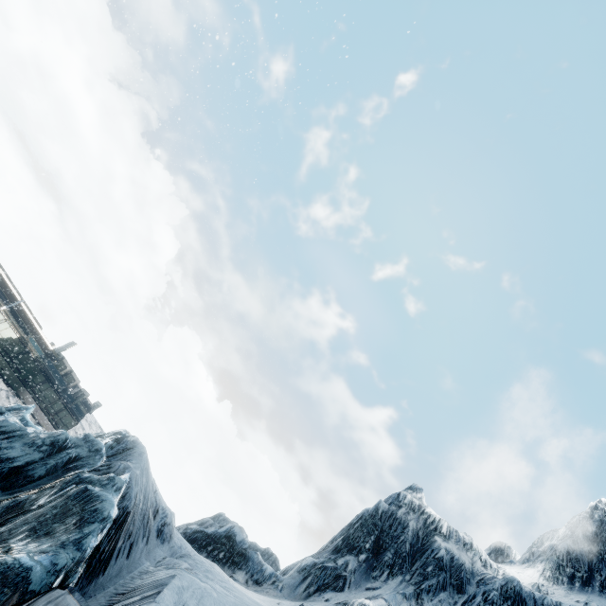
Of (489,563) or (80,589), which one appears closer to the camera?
(80,589)

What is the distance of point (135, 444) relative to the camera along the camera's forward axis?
390 inches

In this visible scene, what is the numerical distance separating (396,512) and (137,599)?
20364 mm

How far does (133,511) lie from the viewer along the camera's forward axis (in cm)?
812

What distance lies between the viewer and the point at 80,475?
6.50m

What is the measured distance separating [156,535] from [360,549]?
14.3 m

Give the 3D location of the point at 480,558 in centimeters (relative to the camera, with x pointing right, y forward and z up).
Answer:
(1174, 2003, -1687)

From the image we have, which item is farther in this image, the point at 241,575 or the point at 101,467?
the point at 241,575

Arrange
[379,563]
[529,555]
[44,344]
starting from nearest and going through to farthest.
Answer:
1. [379,563]
2. [529,555]
3. [44,344]

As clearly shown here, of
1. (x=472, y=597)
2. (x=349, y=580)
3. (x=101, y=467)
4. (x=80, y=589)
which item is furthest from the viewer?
(x=349, y=580)

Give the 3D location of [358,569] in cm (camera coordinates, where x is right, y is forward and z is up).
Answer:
(318, 1739, -1530)

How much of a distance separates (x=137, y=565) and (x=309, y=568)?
1343 centimetres

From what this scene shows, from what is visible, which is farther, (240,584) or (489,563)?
(489,563)

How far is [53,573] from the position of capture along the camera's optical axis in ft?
15.6

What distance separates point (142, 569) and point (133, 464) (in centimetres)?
263

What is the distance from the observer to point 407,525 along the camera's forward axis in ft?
68.0

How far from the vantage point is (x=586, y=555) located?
66.4 ft

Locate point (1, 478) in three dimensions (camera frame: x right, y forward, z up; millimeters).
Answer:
(-6232, 6262, -3630)

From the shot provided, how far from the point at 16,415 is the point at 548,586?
95.6 feet

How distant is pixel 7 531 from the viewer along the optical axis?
5.20 m

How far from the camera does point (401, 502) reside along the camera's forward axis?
73.9 ft

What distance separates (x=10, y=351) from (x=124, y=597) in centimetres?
3419

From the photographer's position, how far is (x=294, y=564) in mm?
19141
